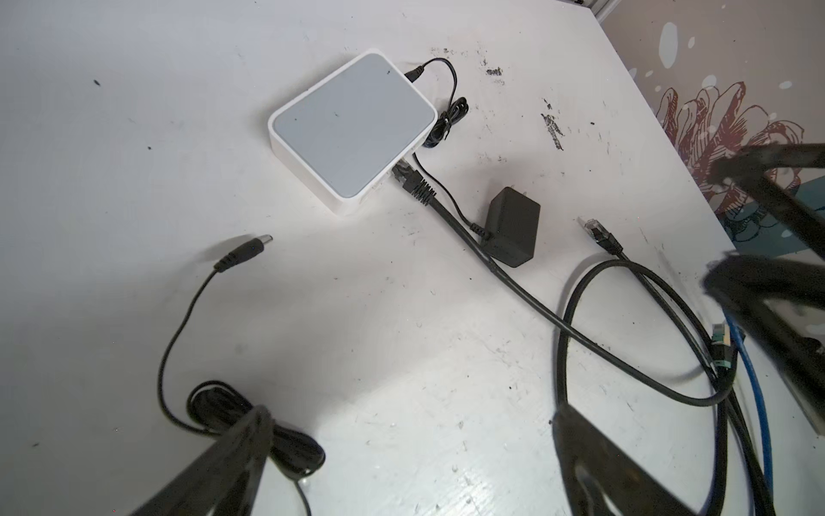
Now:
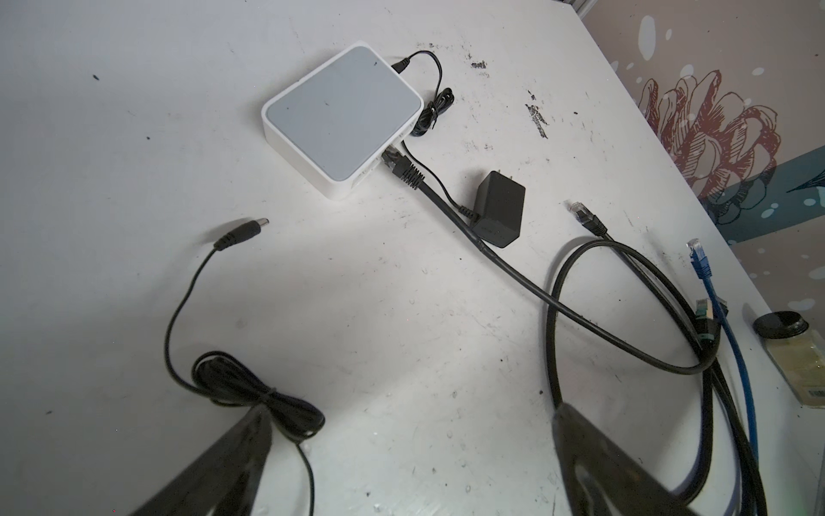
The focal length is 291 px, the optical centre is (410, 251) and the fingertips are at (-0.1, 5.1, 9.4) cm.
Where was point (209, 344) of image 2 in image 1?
[206, 371]
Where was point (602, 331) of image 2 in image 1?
[614, 357]
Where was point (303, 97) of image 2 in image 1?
[311, 108]
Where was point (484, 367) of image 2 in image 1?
[492, 395]
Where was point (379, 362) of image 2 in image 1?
[384, 390]
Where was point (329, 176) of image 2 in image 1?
[337, 193]
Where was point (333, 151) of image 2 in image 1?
[342, 164]
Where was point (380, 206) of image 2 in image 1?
[389, 222]
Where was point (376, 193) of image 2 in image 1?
[385, 208]
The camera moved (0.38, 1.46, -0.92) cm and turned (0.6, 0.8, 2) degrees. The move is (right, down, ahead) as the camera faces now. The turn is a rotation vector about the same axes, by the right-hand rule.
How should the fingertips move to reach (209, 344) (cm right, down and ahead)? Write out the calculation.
Same point in image 1: (206, 371)
Lens distortion: small
Without the rotation = (206, 371) rotated by (-0.6, -0.8, -2) degrees = (203, 383)
Shift in y = 383 − 344 = 39 px
Pixels from centre = 383 − 251 = 132 px
Depth = (focal length × move down − pixels from centre × move ahead) ÷ shift = (291 × 1.46 − 132 × (-0.92)) ÷ 39 = (424.86 − (-121.44)) ÷ 39 = 546.3 ÷ 39 = 14.0 cm
Right of the camera ≈ -9.7 cm
Down from the camera ≈ 4.2 cm
Offset = (right, down, depth) − fingertips = (-9.7, 4.2, 14.0) − (-0.1, 5.1, 9.4) = (-9.6, -0.9, 4.6) cm
Would the fingertips close on that exact spot? no
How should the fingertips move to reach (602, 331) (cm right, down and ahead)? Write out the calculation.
Same point in image 1: (614, 357)
Lens distortion: small
Without the rotation = (614, 357) rotated by (-0.6, -0.8, -2) degrees = (612, 352)
Shift in y = 352 − 331 = 21 px
Pixels from centre = 352 − 251 = 101 px
Depth = (focal length × move down − pixels from centre × move ahead) ÷ shift = (291 × 1.46 − 101 × (-0.92)) ÷ 21 = (424.86 − (-92.92)) ÷ 21 = 517.78 ÷ 21 = 24.7 cm
Right of the camera ≈ 16.4 cm
Down from the camera ≈ 6.4 cm
Offset = (right, down, depth) − fingertips = (16.4, 6.4, 24.7) − (-0.1, 5.1, 9.4) = (16.5, 1.3, 15.3) cm
Would the fingertips close on that exact spot? no
